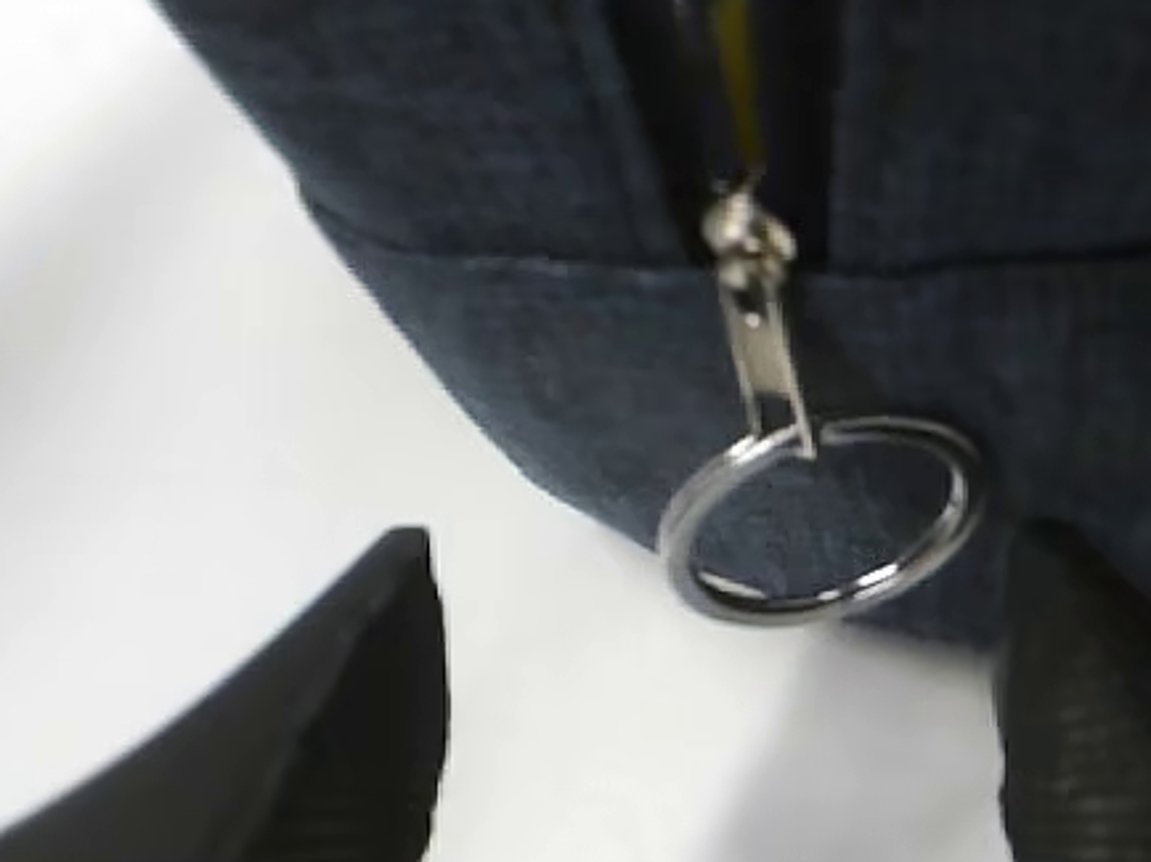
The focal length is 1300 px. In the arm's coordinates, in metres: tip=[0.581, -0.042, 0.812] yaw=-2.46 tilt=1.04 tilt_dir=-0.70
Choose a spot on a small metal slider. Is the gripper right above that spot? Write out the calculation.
Small metal slider: pixel (738, 240)
Where the gripper would land: (844, 768)
Gap right in the image ≈ 0.013 m (measured in the arm's xy plane; from this camera angle, the point appears left of the landing spot)
Gap up in the image ≈ 0.015 m
Image right, in the arm's axes = (cos(yaw), sin(yaw)) = (cos(-2.46), sin(-2.46)) = (-0.777, -0.630)
Image up, in the arm's axes = (-sin(yaw), cos(yaw)) = (0.630, -0.777)
Move = gap right × image right + gap up × image up = 0.013 × (-0.777, -0.630) + 0.015 × (0.630, -0.777) = (-0.001, -0.020) m
New position = tip + move = (0.581, -0.042) + (-0.001, -0.020) = (0.580, -0.062) m
Distance to move = √((-0.001)² + (-0.020)²) = 0.02002 m
Lined up (within 0.02 m)? 0.02002 ≥ 0.02, so no
